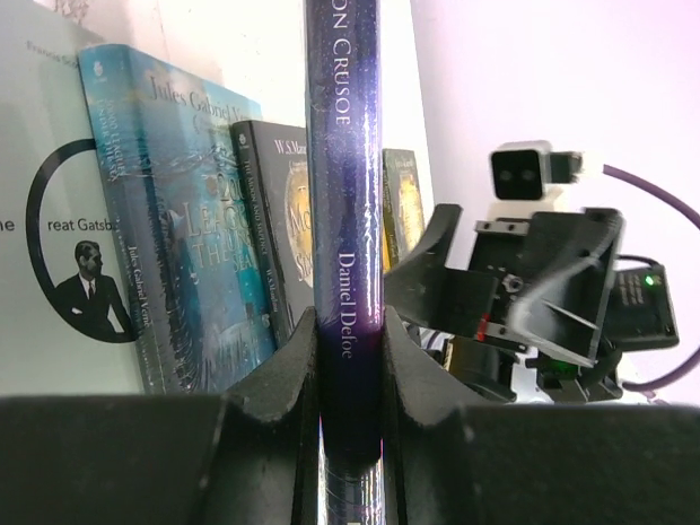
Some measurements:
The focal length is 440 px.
Prompt: Distance from the spot at pixel (635,229) to the spot at pixel (604,117)?
A. 3.5 inches B. 7.0 inches
Response: B. 7.0 inches

Prompt: camera to the spot at pixel (233,381) distance pls
A. 93.3 inches B. 45.2 inches C. 21.9 inches D. 10.6 inches
Response: D. 10.6 inches

Prompt: So how much further back is the spot at pixel (483,253) than the spot at pixel (80,122), then?
A. 8.1 inches B. 5.3 inches
Response: B. 5.3 inches

Prompt: Hey, which is nearer the camera, the spot at pixel (635,229) or the spot at pixel (169,381)?
A. the spot at pixel (169,381) B. the spot at pixel (635,229)
Response: A. the spot at pixel (169,381)

Prompt: distance from camera to the spot at pixel (604,117)?
A. 13.2 inches B. 25.8 inches C. 6.8 inches
Response: B. 25.8 inches

Prompt: Camera-to-spot at pixel (68,298) range?
A. 5.3 inches B. 7.7 inches
Response: B. 7.7 inches

